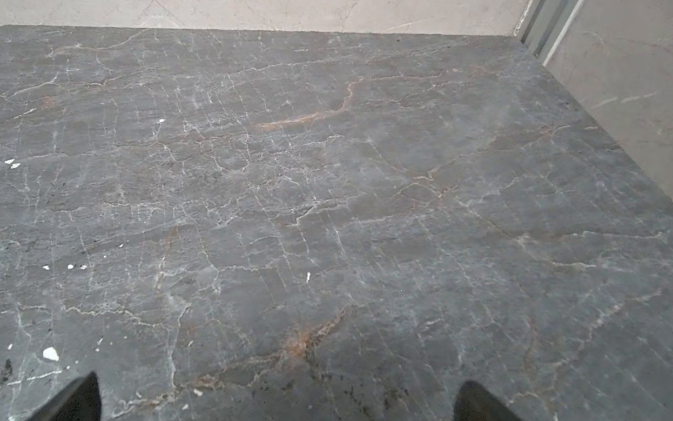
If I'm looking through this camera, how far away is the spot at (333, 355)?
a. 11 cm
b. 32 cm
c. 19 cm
c. 19 cm
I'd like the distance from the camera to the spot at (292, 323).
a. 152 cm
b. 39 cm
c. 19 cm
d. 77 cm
c. 19 cm
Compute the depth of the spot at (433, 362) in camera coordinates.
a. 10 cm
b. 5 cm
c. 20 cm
c. 20 cm
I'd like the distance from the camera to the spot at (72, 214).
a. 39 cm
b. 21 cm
b. 21 cm
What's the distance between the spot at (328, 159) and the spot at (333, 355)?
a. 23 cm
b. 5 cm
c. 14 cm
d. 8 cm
c. 14 cm
